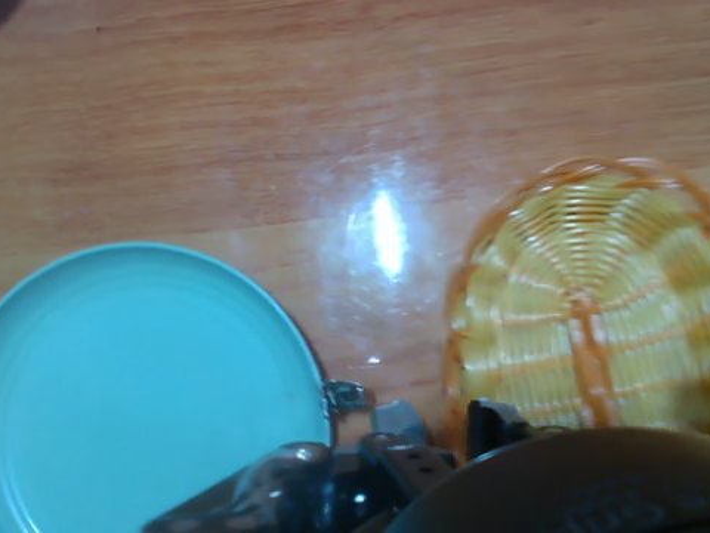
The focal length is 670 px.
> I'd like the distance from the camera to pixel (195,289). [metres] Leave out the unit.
0.35
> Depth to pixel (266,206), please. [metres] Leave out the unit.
0.36
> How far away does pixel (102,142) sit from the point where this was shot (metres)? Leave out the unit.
0.37
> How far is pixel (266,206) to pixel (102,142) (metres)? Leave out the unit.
0.10
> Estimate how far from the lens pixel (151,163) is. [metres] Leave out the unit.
0.36
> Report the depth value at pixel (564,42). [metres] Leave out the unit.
0.35
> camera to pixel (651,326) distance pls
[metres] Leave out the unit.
0.33
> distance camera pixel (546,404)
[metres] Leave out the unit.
0.33
